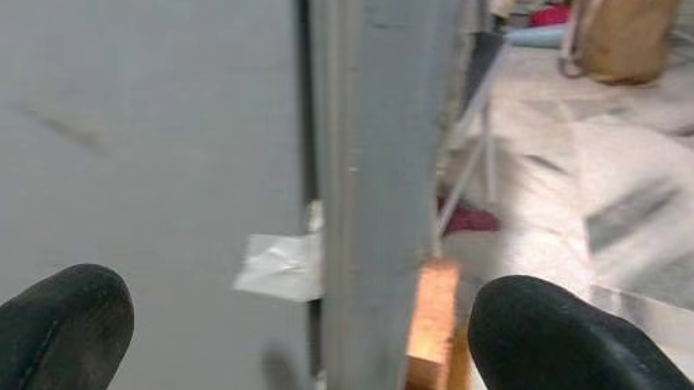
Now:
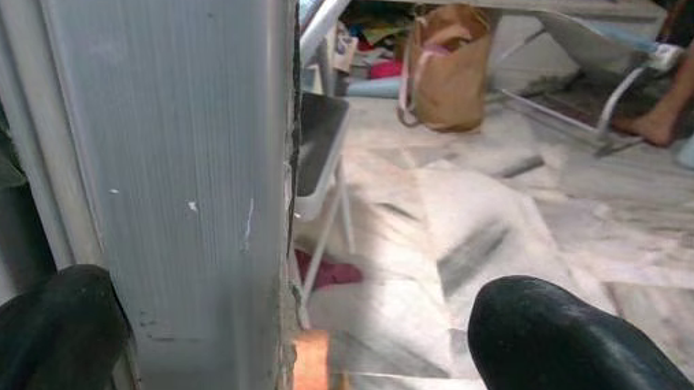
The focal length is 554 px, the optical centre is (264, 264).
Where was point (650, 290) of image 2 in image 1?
out of view
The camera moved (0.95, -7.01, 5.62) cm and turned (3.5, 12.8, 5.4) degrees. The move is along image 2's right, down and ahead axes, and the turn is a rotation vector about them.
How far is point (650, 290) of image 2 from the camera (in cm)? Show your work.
Match in image 1: out of view, so can't triangulate
Depth by eye ≈ 120.0 cm
